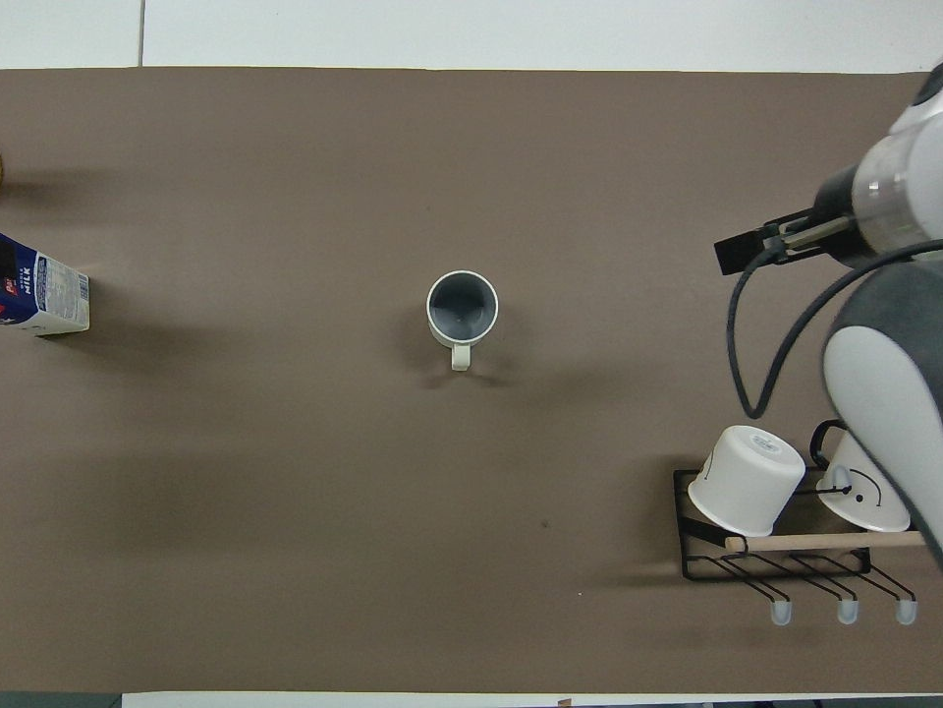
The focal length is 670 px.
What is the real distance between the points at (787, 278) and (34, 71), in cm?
103.5
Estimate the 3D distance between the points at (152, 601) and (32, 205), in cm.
53.1
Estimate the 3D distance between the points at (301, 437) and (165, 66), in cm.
52.4
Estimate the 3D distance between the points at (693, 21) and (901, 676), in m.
0.87
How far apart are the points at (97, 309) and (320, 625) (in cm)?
48.4
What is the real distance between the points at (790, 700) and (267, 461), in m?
0.70
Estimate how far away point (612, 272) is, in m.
0.87
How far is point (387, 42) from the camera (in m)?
0.91
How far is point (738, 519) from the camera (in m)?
0.70
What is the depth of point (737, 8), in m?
0.91
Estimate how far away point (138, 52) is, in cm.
90.6
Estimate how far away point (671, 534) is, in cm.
83.3
